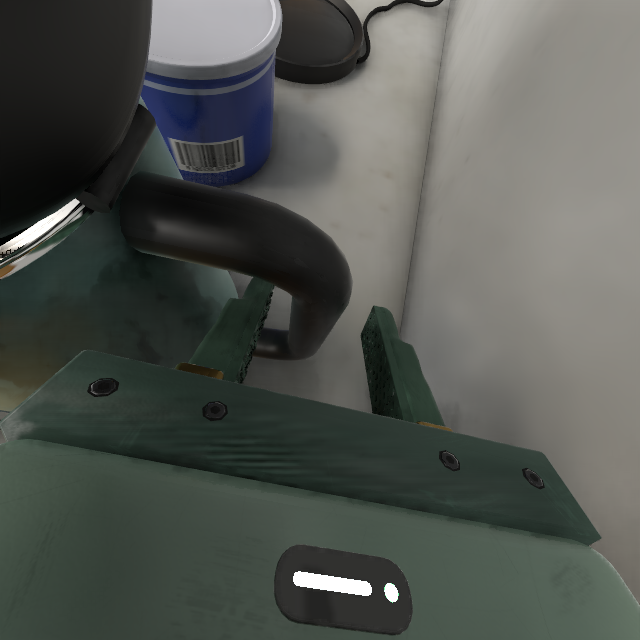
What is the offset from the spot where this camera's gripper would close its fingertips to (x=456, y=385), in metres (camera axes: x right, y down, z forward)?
(0.085, 0.047, 0.031)

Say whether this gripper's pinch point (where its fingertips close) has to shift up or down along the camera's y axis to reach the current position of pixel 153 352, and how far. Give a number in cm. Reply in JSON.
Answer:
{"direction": "down", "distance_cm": 2.1}

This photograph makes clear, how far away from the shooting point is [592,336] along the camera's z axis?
0.112m

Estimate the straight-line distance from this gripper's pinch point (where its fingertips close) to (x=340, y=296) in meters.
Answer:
0.050

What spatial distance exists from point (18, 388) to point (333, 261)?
11.2 cm

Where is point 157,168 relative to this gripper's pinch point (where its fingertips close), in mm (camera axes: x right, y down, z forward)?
(-52, -42, -59)

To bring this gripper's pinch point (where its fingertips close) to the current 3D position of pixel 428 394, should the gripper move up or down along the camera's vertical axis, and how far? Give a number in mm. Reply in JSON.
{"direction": "down", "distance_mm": 32}

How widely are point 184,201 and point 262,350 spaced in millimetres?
142

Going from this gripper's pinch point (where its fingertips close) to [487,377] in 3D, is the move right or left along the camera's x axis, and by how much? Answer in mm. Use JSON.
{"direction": "right", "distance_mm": 91}

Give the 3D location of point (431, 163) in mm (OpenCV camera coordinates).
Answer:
(135, -190, 355)

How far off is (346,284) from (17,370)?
104 mm

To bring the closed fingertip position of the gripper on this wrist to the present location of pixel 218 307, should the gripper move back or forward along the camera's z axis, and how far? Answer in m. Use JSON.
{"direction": "forward", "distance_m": 0.020}

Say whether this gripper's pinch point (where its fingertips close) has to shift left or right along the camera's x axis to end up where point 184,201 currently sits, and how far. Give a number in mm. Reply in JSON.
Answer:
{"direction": "left", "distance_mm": 37}

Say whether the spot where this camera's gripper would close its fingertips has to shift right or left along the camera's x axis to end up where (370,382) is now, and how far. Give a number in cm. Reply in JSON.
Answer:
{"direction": "right", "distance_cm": 2.2}

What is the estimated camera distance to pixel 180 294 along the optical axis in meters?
0.123

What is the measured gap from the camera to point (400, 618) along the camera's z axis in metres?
0.038

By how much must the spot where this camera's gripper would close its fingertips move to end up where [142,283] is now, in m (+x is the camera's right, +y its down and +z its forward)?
(-0.060, -0.006, -0.054)

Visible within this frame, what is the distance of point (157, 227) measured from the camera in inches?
3.17

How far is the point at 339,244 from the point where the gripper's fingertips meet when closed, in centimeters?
17.6

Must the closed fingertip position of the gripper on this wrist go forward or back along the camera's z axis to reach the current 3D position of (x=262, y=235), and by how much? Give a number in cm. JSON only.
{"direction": "back", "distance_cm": 7.1}
